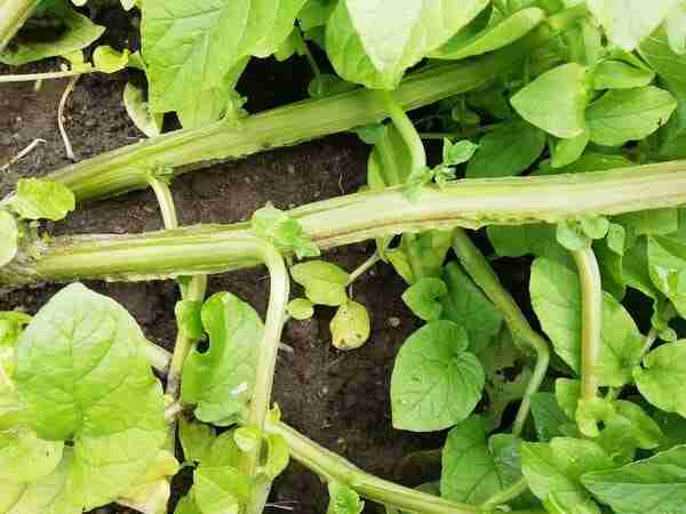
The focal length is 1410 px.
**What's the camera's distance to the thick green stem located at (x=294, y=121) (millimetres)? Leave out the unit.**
636

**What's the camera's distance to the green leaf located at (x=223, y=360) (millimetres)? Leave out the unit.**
585

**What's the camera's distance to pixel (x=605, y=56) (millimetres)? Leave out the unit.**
604

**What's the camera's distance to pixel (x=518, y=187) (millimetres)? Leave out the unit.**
603

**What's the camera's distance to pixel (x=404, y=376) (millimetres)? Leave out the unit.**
625

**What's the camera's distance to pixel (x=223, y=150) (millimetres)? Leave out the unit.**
637

